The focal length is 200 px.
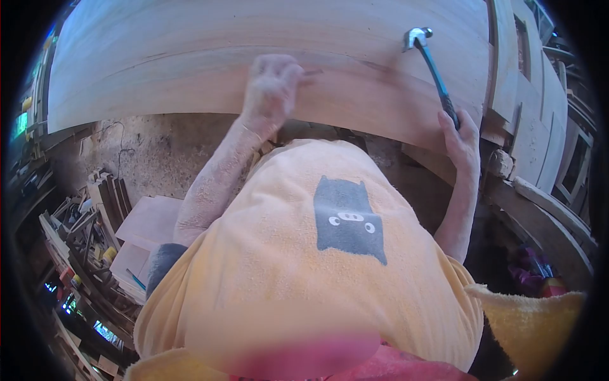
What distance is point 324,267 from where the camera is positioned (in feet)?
0.495

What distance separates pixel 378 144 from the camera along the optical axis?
131.3 cm

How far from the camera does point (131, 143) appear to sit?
1201mm

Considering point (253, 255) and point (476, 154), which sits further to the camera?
point (476, 154)

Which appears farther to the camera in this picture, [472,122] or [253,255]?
[472,122]

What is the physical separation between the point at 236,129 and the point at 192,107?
141mm

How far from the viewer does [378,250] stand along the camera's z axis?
6.58 inches

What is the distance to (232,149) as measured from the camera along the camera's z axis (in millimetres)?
300

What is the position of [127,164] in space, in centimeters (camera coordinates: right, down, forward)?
(-173.1, -25.6, 128.9)

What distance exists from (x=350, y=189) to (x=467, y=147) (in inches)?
10.00

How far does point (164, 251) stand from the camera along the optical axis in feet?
0.630

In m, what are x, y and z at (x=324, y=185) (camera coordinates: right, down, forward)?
(0.023, -0.007, 0.233)

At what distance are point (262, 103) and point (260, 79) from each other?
39mm

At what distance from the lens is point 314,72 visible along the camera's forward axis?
0.981 ft

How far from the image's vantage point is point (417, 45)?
23.4cm

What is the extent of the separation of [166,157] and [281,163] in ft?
4.944

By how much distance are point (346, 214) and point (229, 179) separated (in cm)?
21.9

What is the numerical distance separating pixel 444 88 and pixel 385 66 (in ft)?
0.395

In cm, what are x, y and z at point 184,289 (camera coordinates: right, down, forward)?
(-10.8, 8.8, 13.3)

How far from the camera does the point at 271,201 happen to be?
0.706 feet

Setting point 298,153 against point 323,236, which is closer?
point 323,236
